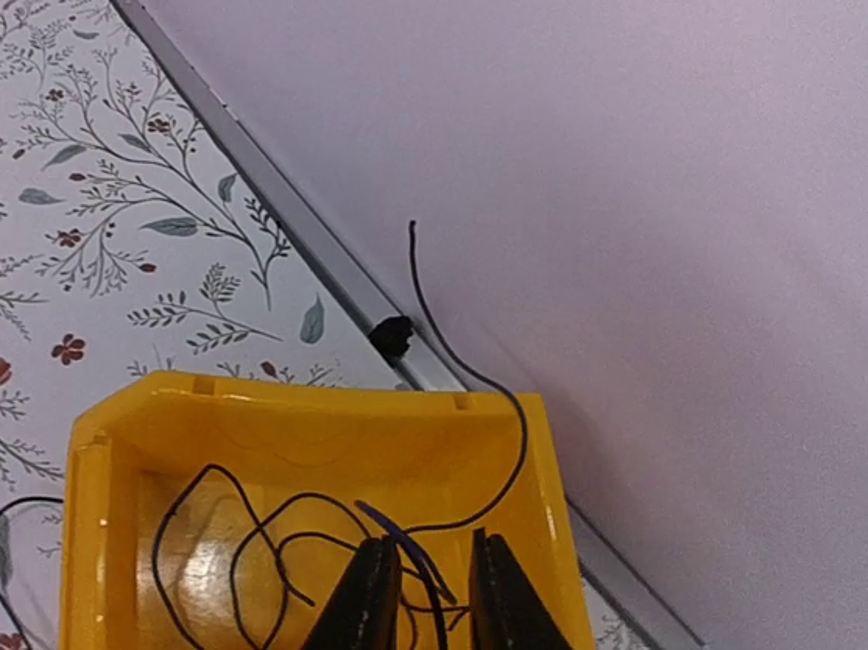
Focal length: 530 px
Right now, the yellow bin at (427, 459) is 12.0 centimetres from the gripper tips.
From where the picture was taken, the floral cloth at (102, 250) is about 25.3 centimetres away.
From the hand's current position, the floral cloth at (102, 250) is to the left.
